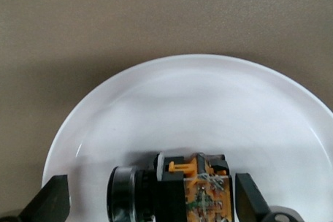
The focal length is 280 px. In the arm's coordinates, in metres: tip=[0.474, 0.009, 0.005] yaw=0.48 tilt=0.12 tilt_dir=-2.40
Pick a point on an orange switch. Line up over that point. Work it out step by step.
Orange switch: at (171, 199)
Spot straight below the gripper: (151, 179)
Gap right in the picture ≈ 0.013 m
Gap up in the picture ≈ -0.003 m
Picture right, in the arm's axes = (cos(yaw), sin(yaw)) = (cos(0.48), sin(0.48)) = (0.887, 0.462)
Picture up, in the arm's axes = (-sin(yaw), cos(yaw)) = (-0.462, 0.887)
Move = gap right · picture right + gap up · picture up = 0.013 · (0.887, 0.462) + (-0.003) · (-0.462, 0.887) = (0.013, 0.003) m
Goal = tip + move = (0.474, 0.009) + (0.013, 0.003) = (0.487, 0.012) m
Distance to move = √(0.013² + 0.003²) = 0.013 m
Already lined up (within 0.02 m)? 0.013 < 0.02, so yes
